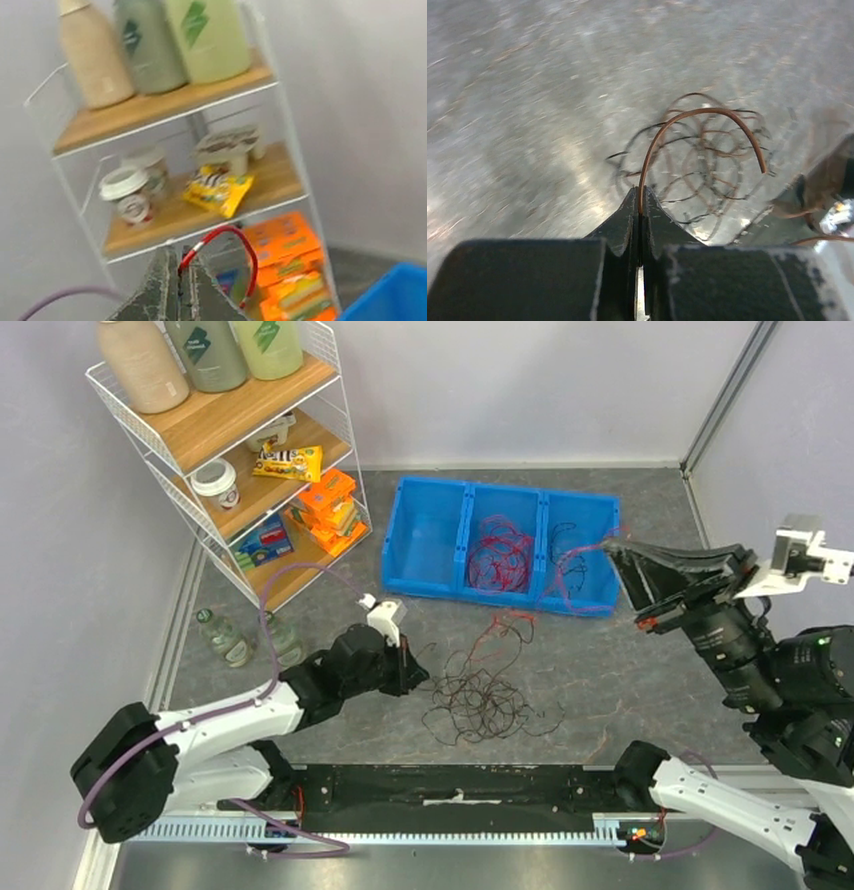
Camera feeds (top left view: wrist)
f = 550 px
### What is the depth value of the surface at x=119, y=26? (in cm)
Around 72.9 cm.

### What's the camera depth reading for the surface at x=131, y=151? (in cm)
Around 83.5 cm.

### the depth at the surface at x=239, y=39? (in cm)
Around 69.8 cm.

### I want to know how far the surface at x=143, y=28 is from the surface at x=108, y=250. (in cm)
Around 30.0 cm.

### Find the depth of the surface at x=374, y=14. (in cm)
Around 78.7 cm.

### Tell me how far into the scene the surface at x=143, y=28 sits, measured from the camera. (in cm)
Around 71.5 cm.

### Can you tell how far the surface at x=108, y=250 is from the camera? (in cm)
Around 74.6 cm.

